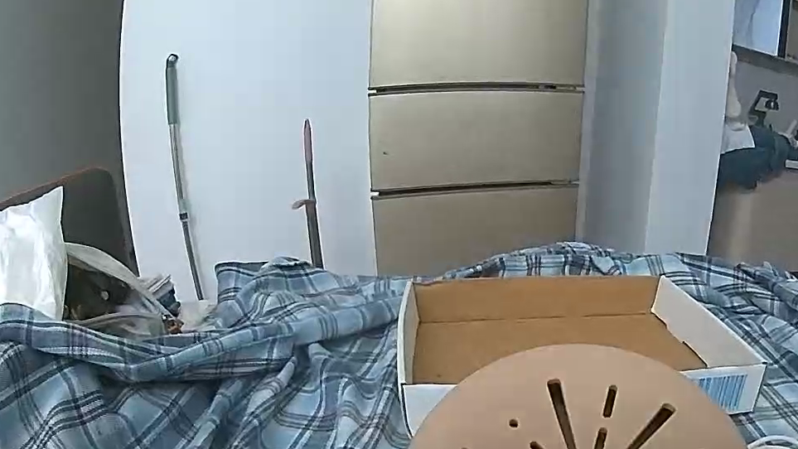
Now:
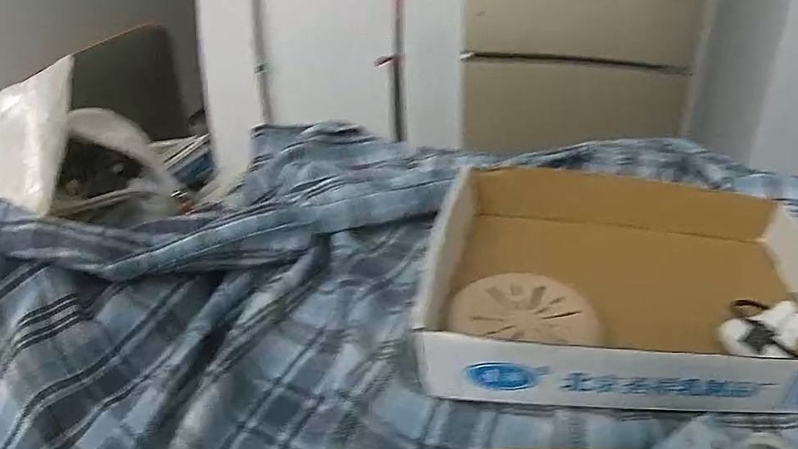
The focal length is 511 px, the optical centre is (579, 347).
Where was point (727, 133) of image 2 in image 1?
[618, 232]
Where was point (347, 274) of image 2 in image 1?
[328, 373]
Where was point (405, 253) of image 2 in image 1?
[368, 358]
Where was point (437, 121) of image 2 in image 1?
[355, 257]
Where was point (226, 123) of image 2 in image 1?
[154, 272]
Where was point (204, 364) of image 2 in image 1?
[220, 446]
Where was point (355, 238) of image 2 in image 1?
[326, 348]
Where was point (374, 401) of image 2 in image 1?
out of view
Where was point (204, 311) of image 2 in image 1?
[211, 408]
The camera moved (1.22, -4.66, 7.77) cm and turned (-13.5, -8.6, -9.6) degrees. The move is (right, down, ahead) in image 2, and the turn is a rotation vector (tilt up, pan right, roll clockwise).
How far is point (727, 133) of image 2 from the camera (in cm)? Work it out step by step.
Same point in image 1: (618, 232)
Lens distortion: too large to triangulate
Depth ≈ 142.8 cm
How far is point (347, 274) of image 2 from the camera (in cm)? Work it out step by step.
Same point in image 1: (328, 373)
Lens distortion: too large to triangulate
Depth ≈ 27.8 cm
